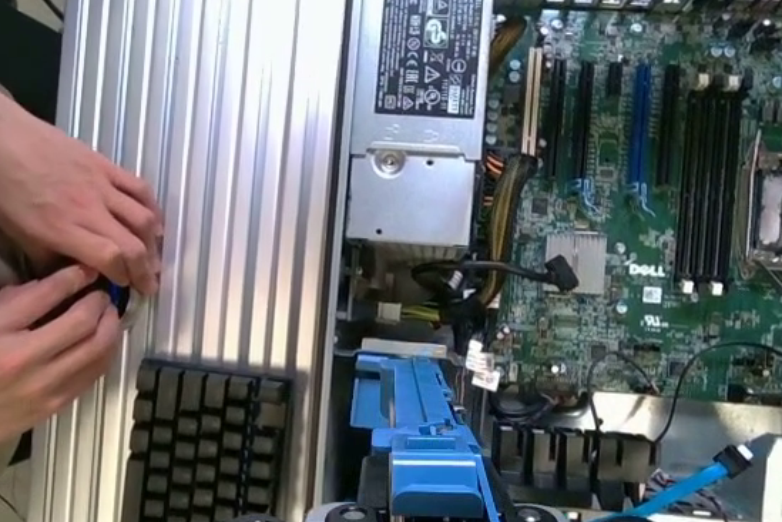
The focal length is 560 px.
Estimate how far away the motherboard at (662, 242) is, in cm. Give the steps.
Physical size ≈ 28.1 cm
Edges: (662, 17), (662, 391)
Size in pixels = 391 − 17 = 374 px
Depth = focal length × physical size / size in pixels = 560 × 28.1 / 374 = 42.1 cm
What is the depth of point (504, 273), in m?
0.357
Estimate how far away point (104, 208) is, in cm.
42.4
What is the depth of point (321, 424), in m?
0.286
